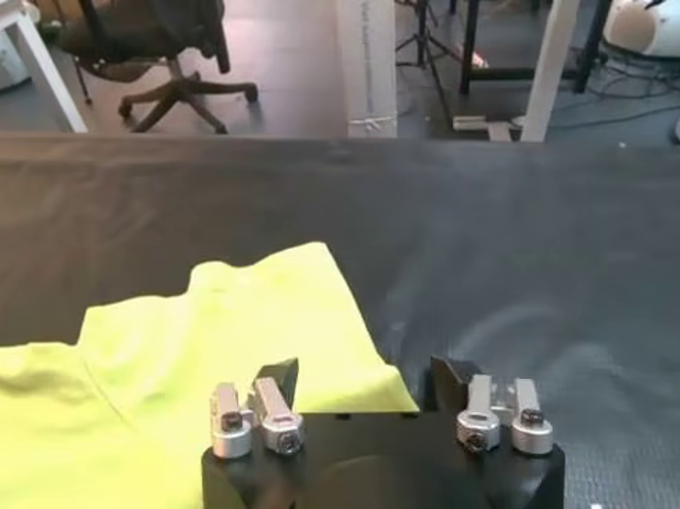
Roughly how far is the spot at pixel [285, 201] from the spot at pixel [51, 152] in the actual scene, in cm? 23.8 cm
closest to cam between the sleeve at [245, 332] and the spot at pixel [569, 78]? The sleeve at [245, 332]
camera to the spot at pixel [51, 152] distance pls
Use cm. 41.1 cm
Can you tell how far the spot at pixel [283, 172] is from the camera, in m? 0.361 m
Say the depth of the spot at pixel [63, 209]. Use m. 0.352 m
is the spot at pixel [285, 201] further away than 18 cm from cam Yes
